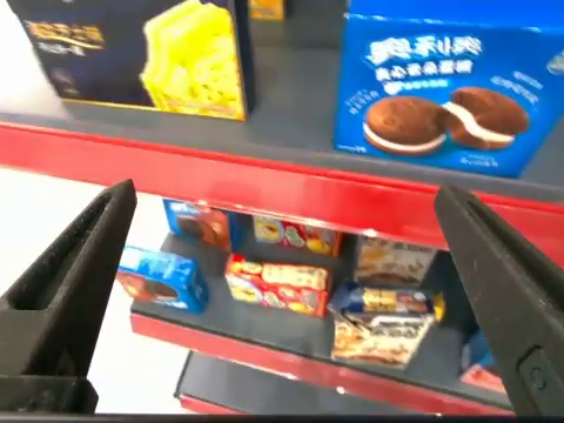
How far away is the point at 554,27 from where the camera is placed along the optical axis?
18.9cm

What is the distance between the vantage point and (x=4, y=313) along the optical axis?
7.3 centimetres

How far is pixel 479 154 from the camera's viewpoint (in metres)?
0.25

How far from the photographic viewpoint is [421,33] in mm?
204

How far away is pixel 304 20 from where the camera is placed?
1.201ft

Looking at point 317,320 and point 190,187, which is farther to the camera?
point 317,320

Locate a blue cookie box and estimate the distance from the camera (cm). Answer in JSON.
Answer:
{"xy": [472, 82], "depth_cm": 21.6}

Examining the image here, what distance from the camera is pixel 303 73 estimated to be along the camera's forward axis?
318 millimetres

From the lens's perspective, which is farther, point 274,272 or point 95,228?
point 274,272

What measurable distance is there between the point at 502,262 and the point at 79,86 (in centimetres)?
31.2

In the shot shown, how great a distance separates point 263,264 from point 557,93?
0.44 metres

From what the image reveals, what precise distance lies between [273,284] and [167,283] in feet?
0.52

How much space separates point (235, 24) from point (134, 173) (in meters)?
0.14

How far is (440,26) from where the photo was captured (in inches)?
7.86

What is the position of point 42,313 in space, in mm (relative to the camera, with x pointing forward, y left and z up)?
(74, 48, -21)

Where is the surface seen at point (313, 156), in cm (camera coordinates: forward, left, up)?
(26.7, -2.1, 3.7)

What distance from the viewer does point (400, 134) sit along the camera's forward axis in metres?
0.25

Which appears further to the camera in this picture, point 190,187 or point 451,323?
point 451,323
